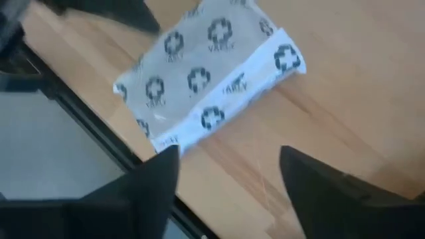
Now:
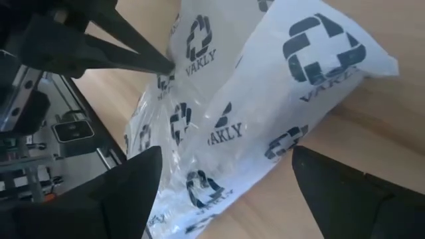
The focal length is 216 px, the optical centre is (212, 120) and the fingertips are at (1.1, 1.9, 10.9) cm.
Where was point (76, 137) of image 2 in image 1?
[19, 72]
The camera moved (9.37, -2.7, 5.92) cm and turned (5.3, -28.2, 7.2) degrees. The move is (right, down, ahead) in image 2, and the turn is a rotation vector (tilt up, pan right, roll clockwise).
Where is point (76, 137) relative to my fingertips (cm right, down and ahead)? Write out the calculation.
Match in image 1: (19, 72)
Lens distortion: small
Corrected for the turn = (19, 72) rotated by (-5.3, 28.2, -7.2) degrees = (159, 114)
Shift in x = 159 - 76 = 83 px
Pixels from centre = 159 - 212 = -53 px
Depth = (focal length * move right - pixels from centre * move ahead) / shift = (216 * 9.37 - (-53) * 5.92) / 83 = (2023.92 - (-313.76)) / 83 = 2337.68 / 83 = 28.2 cm
Right of the camera = (x - centre x) * depth / focal length = (76 - 212) * 28.2 / 216 = -17.8 cm
Down from the camera = (y - centre y) * depth / focal length = (137 - 120) * 28.2 / 216 = 2.2 cm
From the fingertips = (right, down, depth) - fingertips = (-17.8, 2.2, 28.2) - (1.1, 1.9, 10.9) = (-18.9, 0.3, 17.3) cm
Would closing now pinch that exact spot? no
